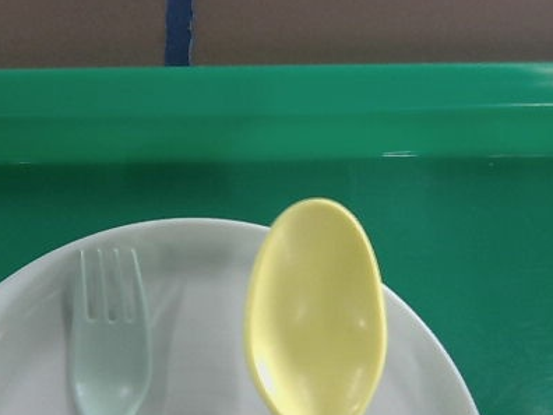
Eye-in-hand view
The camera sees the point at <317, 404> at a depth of 155mm.
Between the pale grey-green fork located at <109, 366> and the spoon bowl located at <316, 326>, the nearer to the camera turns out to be the spoon bowl.
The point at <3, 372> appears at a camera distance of 202mm.
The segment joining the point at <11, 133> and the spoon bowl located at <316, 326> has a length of 111mm.
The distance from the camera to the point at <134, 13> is 221mm.
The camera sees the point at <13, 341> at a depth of 202mm.
